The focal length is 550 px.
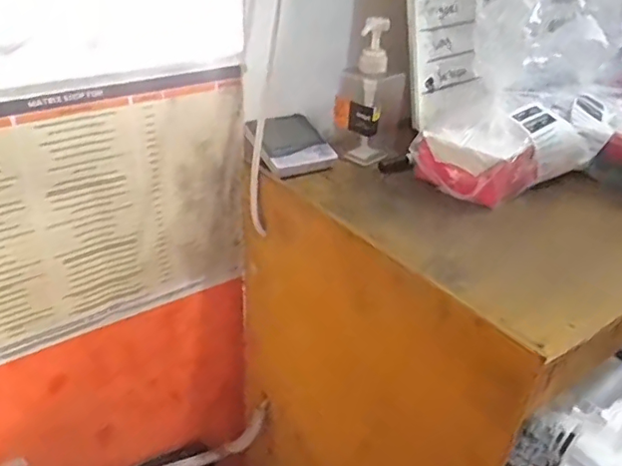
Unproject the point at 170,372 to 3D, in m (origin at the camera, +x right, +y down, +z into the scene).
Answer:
(-0.231, 0.230, 0.898)

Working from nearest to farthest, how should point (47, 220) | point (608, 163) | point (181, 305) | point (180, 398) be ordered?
point (47, 220) < point (608, 163) < point (181, 305) < point (180, 398)

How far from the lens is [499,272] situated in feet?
2.965

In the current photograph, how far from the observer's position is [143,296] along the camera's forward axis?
0.774 m

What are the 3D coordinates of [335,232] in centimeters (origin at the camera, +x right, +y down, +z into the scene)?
(2.7, -0.1, 62.6)

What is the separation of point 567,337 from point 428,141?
0.550 meters

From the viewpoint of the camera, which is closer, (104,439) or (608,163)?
(608,163)

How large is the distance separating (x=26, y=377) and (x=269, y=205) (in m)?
0.408

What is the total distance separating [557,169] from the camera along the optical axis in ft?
2.452

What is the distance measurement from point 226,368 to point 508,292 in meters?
0.515

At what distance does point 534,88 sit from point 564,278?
0.313 metres

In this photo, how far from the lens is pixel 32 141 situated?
591 millimetres

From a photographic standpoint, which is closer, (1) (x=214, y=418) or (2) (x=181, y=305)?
(2) (x=181, y=305)

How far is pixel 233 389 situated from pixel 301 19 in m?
0.633

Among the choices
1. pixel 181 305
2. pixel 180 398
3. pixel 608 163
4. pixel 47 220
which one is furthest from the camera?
pixel 180 398

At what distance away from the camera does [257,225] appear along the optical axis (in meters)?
0.737

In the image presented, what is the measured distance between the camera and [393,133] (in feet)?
2.647

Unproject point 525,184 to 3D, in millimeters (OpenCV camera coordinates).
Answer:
(258, -59, 685)

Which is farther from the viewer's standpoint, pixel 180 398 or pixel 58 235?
pixel 180 398

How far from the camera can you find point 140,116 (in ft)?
2.243

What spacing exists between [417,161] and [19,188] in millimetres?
482

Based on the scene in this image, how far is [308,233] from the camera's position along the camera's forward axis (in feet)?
2.197

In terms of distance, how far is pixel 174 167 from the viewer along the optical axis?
0.731 meters
